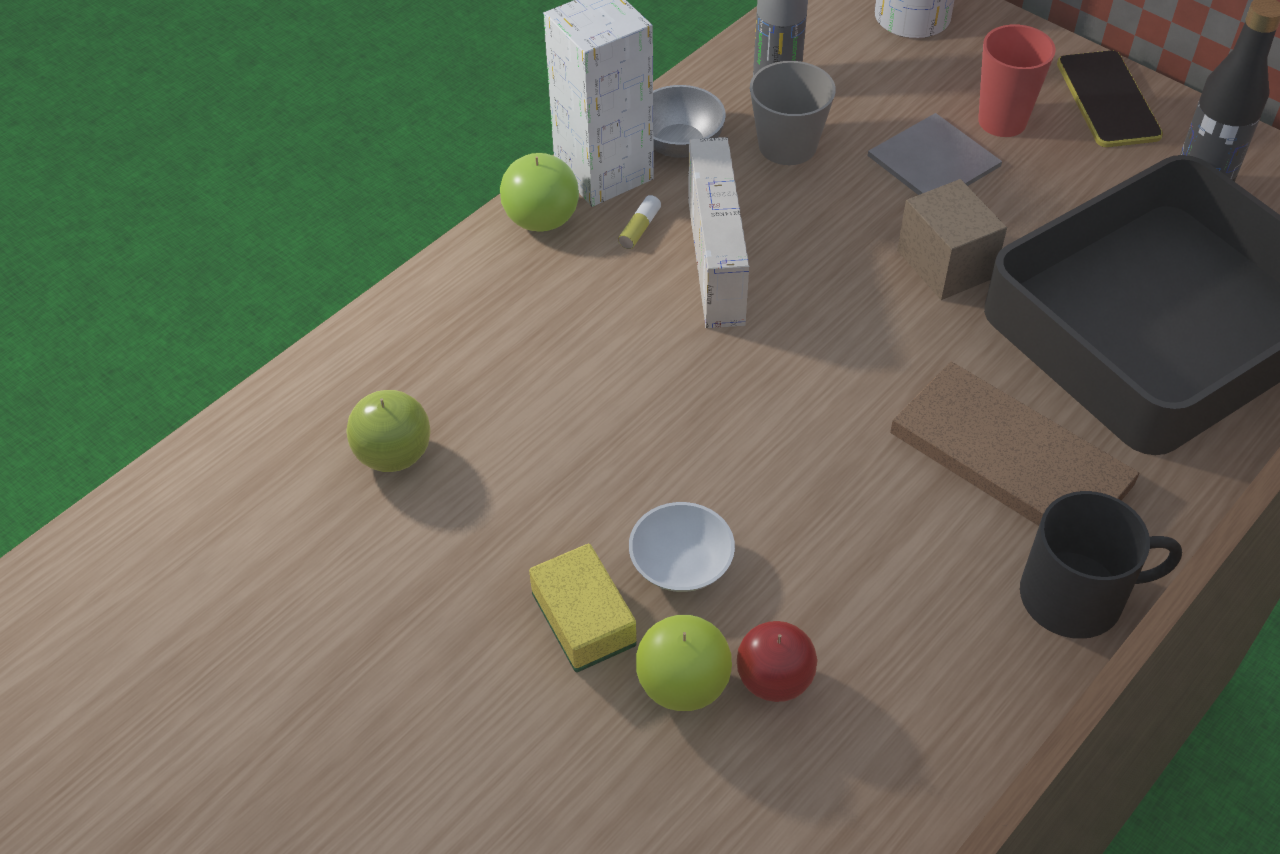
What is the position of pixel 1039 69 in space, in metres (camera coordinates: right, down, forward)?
(0.411, -0.368, 1.557)

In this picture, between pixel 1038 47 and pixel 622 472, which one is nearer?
pixel 622 472

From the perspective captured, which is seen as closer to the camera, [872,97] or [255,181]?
[872,97]

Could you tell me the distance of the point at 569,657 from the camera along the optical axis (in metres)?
1.23

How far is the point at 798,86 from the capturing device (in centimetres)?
161.3

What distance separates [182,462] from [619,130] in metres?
0.54

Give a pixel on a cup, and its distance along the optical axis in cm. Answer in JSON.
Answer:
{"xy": [790, 97], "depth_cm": 162.4}

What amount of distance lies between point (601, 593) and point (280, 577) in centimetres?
28.3

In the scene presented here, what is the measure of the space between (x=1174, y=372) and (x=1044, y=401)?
0.428 feet

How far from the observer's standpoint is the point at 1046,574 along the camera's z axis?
1.21m

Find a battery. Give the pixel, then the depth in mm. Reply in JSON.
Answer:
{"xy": [639, 222], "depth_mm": 1536}

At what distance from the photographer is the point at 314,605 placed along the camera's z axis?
127.8 cm

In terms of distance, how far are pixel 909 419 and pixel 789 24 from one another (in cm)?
48.8

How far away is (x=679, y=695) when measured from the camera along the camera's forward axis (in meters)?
1.17

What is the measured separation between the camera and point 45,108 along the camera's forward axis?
312.6cm

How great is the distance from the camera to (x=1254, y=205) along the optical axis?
1.48 m

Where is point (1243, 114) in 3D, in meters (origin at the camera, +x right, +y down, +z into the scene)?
(0.582, -0.301, 1.459)

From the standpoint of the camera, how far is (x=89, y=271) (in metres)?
2.83

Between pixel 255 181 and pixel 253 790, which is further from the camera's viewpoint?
pixel 255 181
